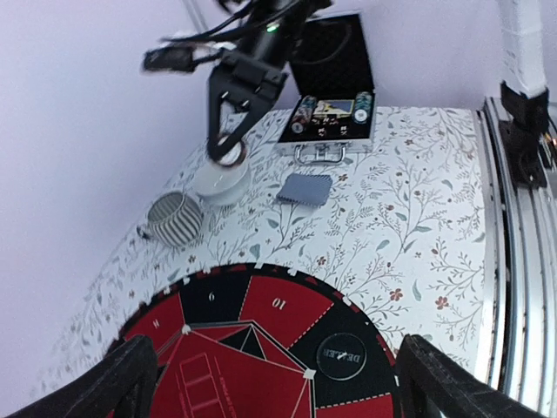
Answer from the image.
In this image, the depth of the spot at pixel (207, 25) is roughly 73.7 cm.
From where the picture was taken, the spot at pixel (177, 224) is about 50.3 cm away.
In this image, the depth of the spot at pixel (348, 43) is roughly 58.2 cm.
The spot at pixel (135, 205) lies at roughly 65.3 cm from the camera.
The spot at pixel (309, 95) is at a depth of 72.2 cm.
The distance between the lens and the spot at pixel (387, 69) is 63.9 cm.
